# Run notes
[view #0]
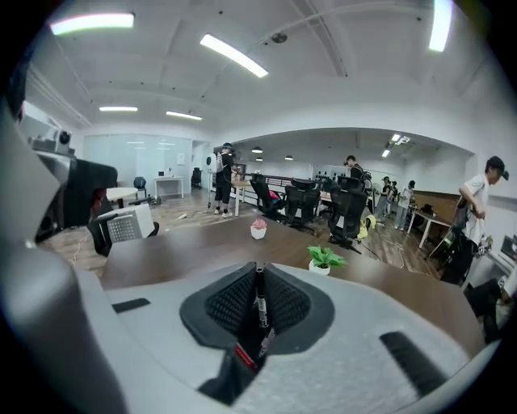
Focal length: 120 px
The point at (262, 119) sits 10.5 feet from the camera.
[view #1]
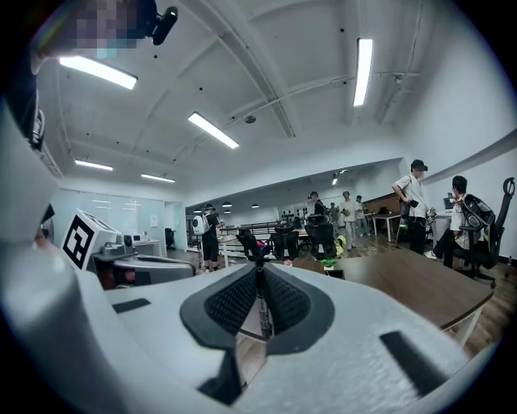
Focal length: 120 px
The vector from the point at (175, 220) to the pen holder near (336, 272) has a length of 22.7 feet.
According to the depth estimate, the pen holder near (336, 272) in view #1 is 1.5 feet from the camera.
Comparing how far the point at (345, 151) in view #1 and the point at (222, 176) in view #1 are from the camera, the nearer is the point at (345, 151) in view #1.
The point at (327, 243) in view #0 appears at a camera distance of 1.7 feet.
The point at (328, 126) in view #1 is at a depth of 8.9 feet.
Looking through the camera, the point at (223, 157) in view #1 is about 14.4 feet away.
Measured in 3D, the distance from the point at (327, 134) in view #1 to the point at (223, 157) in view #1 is 11.7 feet.
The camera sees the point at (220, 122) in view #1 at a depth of 8.9 feet.
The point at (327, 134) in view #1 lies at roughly 9.0 feet from the camera.
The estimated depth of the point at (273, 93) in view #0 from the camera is 9.0 feet.
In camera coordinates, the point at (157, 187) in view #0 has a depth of 12.8 feet.
